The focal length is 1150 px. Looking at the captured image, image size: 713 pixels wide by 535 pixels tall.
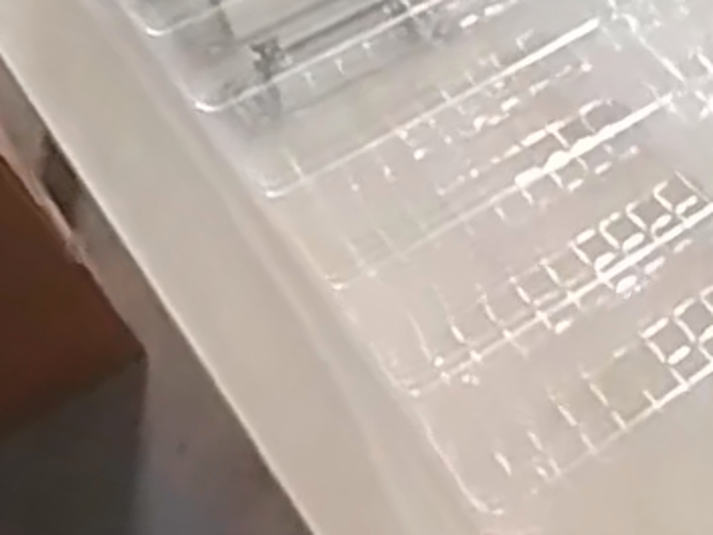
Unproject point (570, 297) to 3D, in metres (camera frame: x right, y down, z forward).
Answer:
(0.083, 0.012, 0.446)

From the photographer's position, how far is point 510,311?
449mm

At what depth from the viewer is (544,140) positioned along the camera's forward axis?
19.04 inches

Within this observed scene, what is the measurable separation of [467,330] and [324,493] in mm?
79

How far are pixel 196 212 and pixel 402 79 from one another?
0.11 m

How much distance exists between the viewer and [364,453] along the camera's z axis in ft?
1.41

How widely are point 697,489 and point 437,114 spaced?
19.2 cm

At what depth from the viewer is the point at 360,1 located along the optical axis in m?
0.54

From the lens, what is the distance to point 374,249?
18.50 inches

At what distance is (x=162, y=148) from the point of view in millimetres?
503

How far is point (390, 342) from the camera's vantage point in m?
0.45

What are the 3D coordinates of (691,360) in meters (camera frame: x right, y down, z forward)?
(0.126, 0.036, 0.425)

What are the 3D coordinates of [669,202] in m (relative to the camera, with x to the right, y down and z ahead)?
(0.127, -0.025, 0.458)

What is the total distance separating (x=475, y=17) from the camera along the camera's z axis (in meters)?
0.52

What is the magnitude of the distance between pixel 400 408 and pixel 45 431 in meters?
0.95

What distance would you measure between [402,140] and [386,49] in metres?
0.06

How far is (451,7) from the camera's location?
52.0cm
